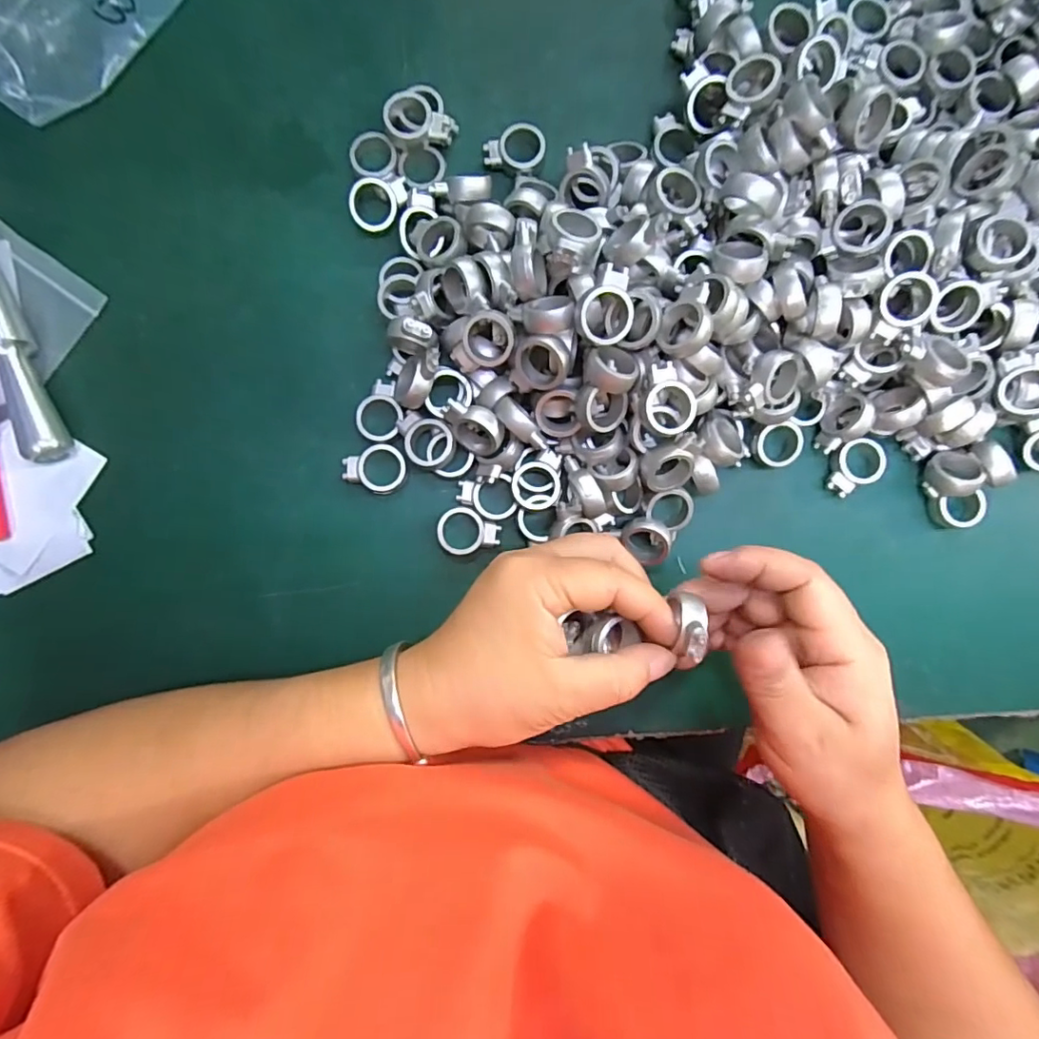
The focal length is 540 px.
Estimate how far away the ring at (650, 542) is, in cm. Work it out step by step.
Opposite edges: (631, 521), (666, 558)
Physical span ≈ 2.8 cm
Span in pixels = √((666 - 631)² + (558 - 521)²) = 51 px
Distance from the camera = focal length · physical span / span in pixels = 540 · 2.8 / 51 = 29.6 cm
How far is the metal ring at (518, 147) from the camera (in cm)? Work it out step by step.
Opposite edges: (482, 147), (546, 147)
Physical span ≈ 3.5 cm
Span in pixels = 546 - 482 = 64 px
Distance from the camera = focal length · physical span / span in pixels = 540 · 3.5 / 64 = 29.5 cm
